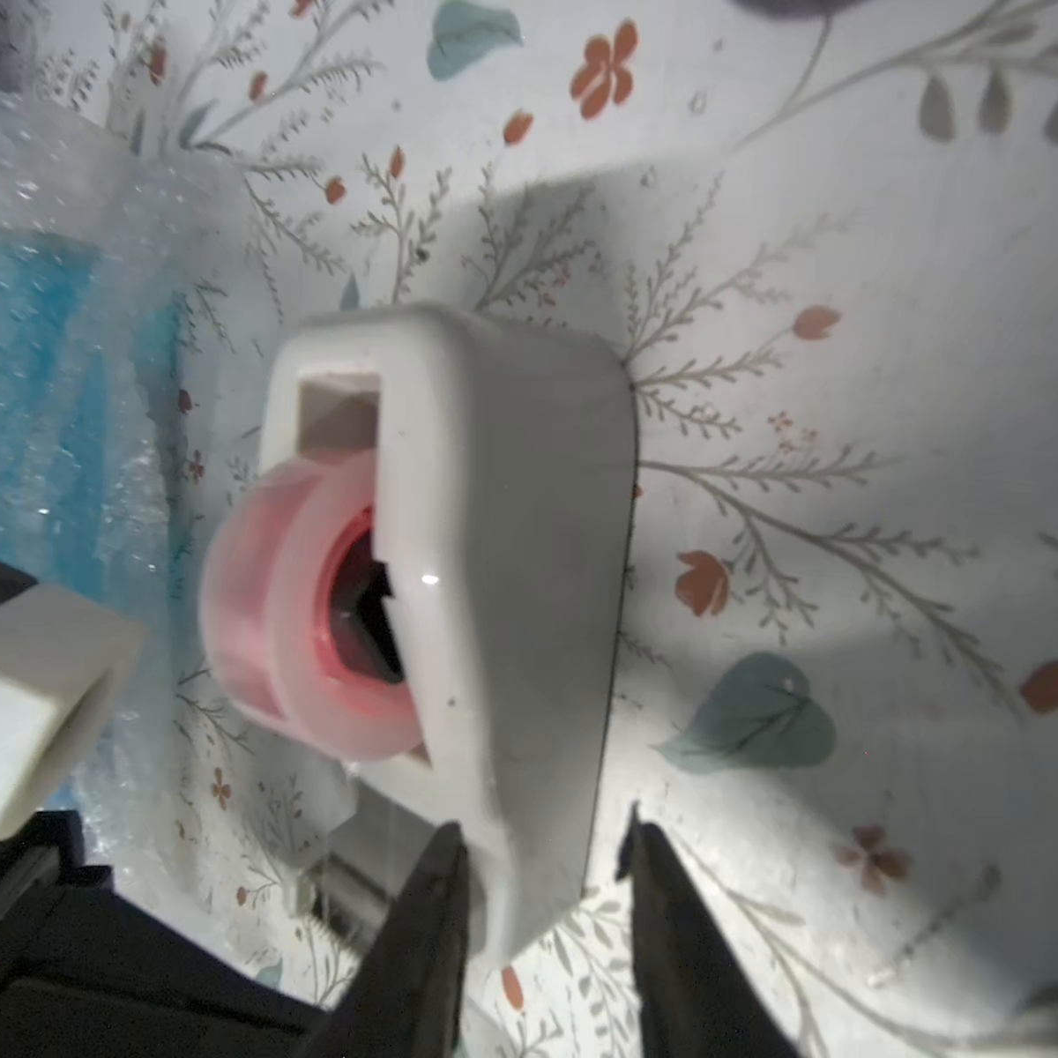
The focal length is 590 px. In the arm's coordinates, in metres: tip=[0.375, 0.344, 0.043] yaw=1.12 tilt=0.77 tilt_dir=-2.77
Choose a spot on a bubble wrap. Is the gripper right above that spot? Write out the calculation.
Bubble wrap: pixel (71, 222)
Where the gripper would land: (646, 794)
Gap right in the image ≈ -0.197 m
Gap up in the image ≈ 0.147 m
Image right, in the arm's axes = (cos(yaw), sin(yaw)) = (cos(1.12), sin(1.12)) = (0.436, 0.900)
Image up, in the arm's axes = (-sin(yaw), cos(yaw)) = (-0.900, 0.436)
Move = gap right × image right + gap up × image up = -0.197 × (0.436, 0.900) + 0.147 × (-0.900, 0.436) = (-0.218, -0.113) m
Goal = tip + move = (0.375, 0.344) + (-0.218, -0.113) = (0.157, 0.231) m
Distance to move = √((-0.218)² + (-0.113)²) = 0.246 m
Lined up (within 0.02 m)? 0.246 ≥ 0.02, so no
